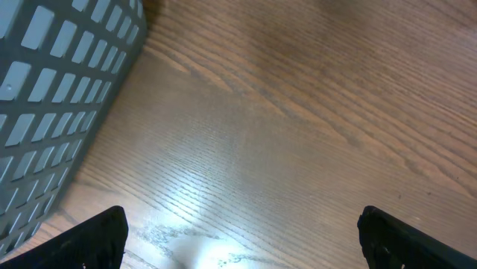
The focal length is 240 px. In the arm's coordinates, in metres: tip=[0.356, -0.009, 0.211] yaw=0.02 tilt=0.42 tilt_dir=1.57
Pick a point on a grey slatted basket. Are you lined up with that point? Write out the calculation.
Grey slatted basket: at (71, 40)
Spot straight below the gripper: (237, 155)
Error right in the image ≈ -0.124 m
Error up in the image ≈ 0.100 m
Image right, in the arm's axes = (cos(yaw), sin(yaw)) = (cos(0.02), sin(0.02)) = (1.000, 0.020)
Image up, in the arm's axes = (-sin(yaw), cos(yaw)) = (-0.020, 1.000)
Move = error right * image right + error up * image up = -0.124 * (1.000, 0.020) + 0.100 * (-0.020, 1.000) = (-0.126, 0.098) m
Target = tip + move = (0.356, -0.009) + (-0.126, 0.098) = (0.230, 0.089) m
Distance to move = sqrt((-0.126)^2 + 0.098^2) = 0.160 m
Lined up (within 0.02 m)? 0.160 >= 0.02, so no
